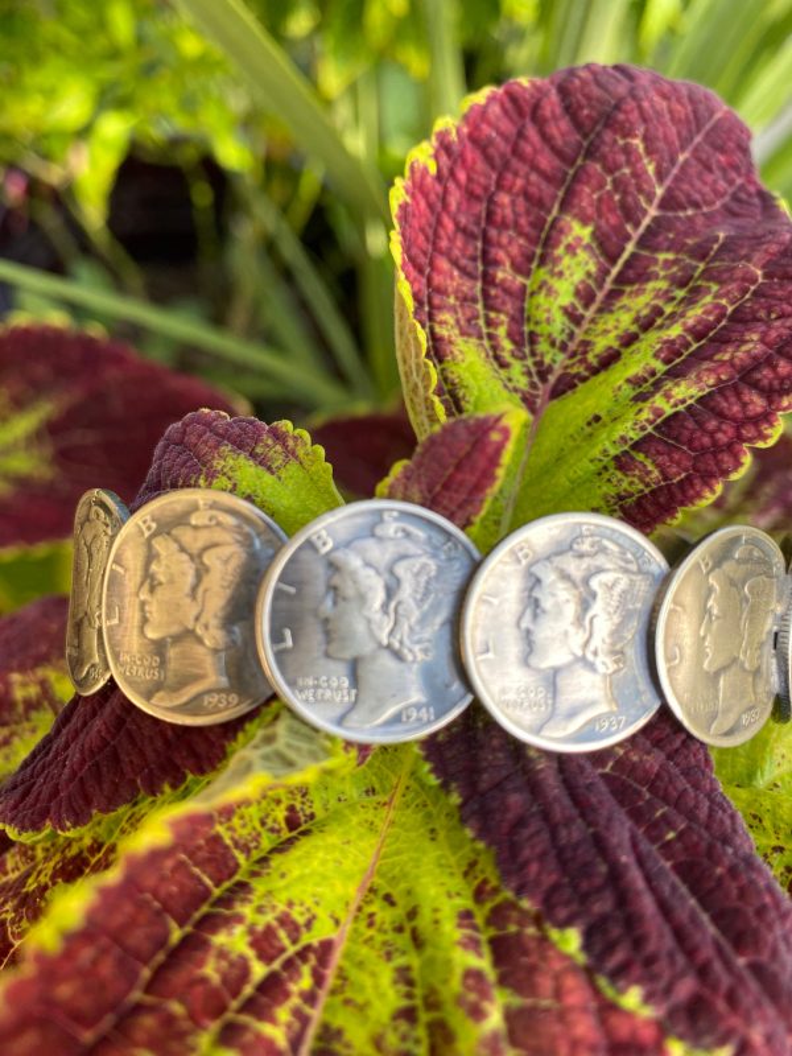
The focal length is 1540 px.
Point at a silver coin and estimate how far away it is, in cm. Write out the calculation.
Pixel: (367, 621)
Opposite edges: (359, 739), (378, 499)
Size in the image = sqrt((378 - 359)^2 + (739 - 499)^2) = 241 px
Actual size: about 1.8 cm
Depth = focal length * actual size / size in the image = 1540 * 1.8 / 241 = 11.5 cm
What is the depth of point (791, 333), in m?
0.12
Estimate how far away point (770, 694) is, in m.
0.13
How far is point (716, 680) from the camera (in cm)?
12.4
